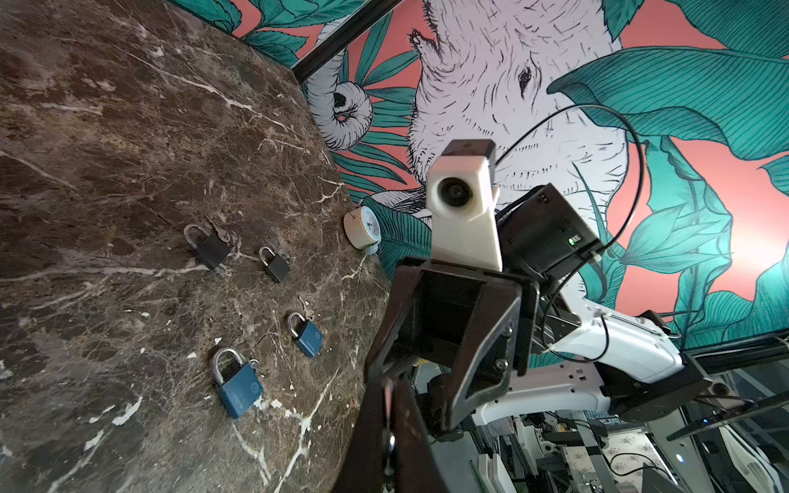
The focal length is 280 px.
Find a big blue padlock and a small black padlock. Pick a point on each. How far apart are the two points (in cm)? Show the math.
Big blue padlock: pixel (239, 391), depth ≈ 28.2 cm
Small black padlock: pixel (277, 268), depth ≈ 39.4 cm
Gap across the image ≈ 10.6 cm
Depth gap = 39.4 − 28.2 = 11.2 cm
Straight-line distance = √(gap across the image² + depth gap²) = √(10.6² + 11.2²) = 15.4 cm
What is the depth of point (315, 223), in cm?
53.6
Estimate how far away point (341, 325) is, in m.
0.49
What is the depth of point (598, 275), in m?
0.65
